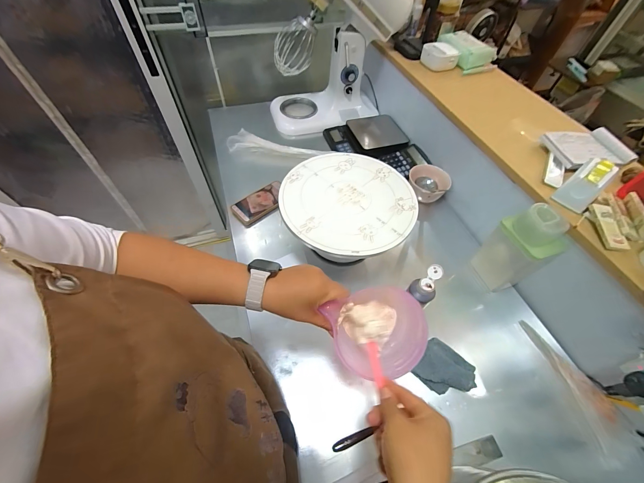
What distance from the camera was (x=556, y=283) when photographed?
0.554 meters

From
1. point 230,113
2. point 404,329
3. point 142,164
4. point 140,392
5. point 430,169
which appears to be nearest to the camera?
point 140,392

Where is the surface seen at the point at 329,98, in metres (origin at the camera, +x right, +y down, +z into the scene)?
(0.027, -0.522, 0.997)

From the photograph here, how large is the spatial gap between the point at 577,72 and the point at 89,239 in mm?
2785

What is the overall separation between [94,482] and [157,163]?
149.1 cm

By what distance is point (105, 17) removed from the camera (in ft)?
2.979

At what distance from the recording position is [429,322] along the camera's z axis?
77.0 cm

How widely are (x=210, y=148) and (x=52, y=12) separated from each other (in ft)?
3.613

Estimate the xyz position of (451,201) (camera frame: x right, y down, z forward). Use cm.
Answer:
(37.0, -11.4, 78.4)

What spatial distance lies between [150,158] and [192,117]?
0.697 m

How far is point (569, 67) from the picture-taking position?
1.872 meters

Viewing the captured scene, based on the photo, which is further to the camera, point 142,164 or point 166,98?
point 142,164

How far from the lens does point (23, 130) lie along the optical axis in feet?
3.516

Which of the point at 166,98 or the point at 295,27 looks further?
the point at 166,98

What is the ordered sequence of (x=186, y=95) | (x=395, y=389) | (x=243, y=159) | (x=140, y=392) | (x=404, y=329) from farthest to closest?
1. (x=186, y=95)
2. (x=243, y=159)
3. (x=404, y=329)
4. (x=395, y=389)
5. (x=140, y=392)

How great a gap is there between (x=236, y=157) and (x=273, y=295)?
0.679m

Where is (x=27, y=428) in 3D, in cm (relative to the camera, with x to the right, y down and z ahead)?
(-13.6, 8.6, 12.6)

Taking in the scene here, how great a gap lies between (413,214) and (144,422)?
0.524 meters

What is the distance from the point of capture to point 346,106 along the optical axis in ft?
3.194

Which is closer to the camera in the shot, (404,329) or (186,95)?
(404,329)

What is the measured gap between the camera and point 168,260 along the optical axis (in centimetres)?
34.7

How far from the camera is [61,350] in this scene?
15.7cm

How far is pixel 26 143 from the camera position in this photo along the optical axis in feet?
3.600
